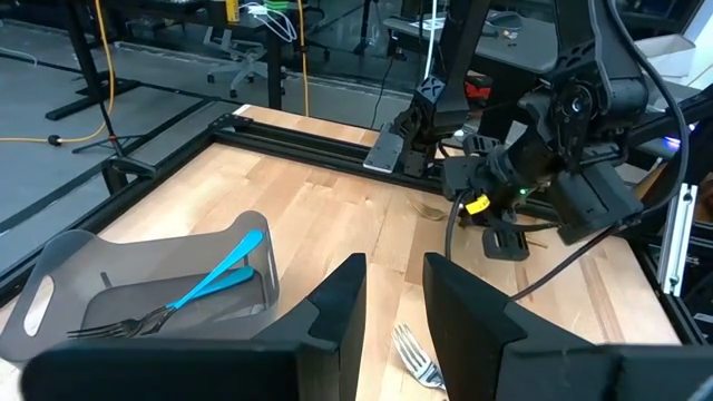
[request] How much reach is still needed along the approach axis to get level with the blue-handled fork near <212, 283>?
[reply] 22.9 centimetres
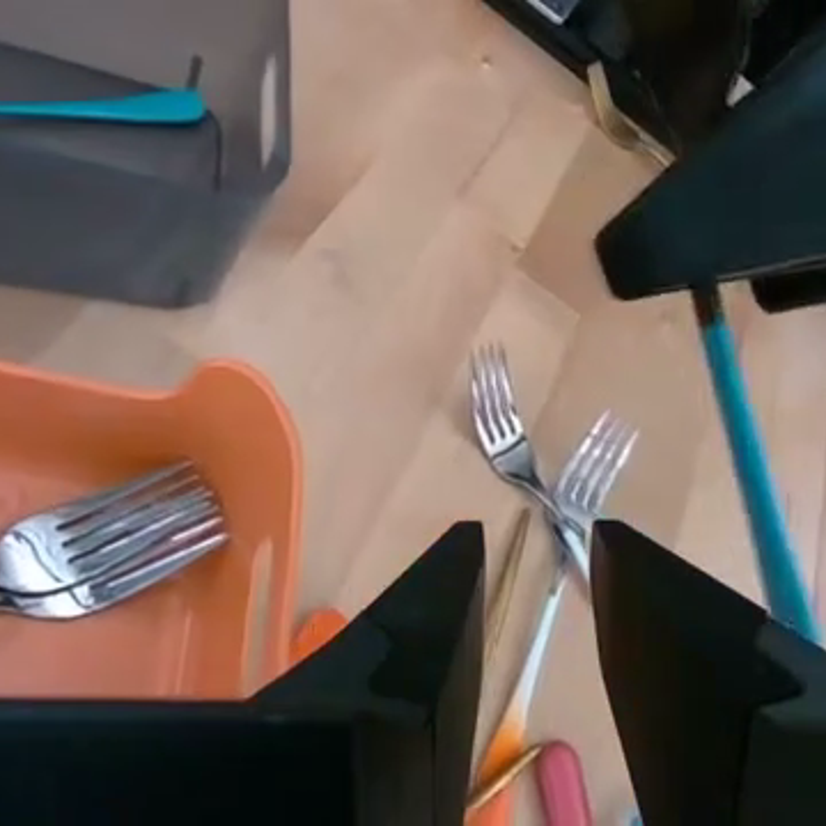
[request] How much reach is still needed along the approach axis to get level with the blue-handled utensil near <90, 104>?
[reply] 24.0 centimetres
